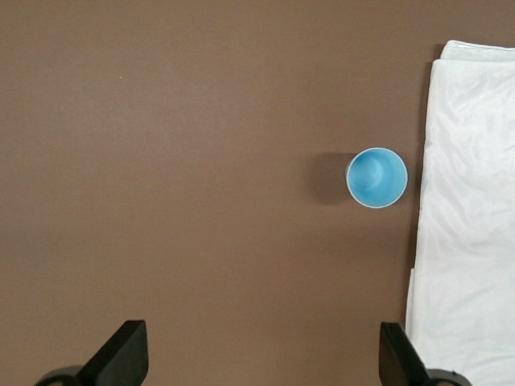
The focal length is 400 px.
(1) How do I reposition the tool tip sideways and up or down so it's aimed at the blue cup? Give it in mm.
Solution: Right: 137 millimetres; up: 61 millimetres
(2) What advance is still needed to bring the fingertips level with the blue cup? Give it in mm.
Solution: 412 millimetres
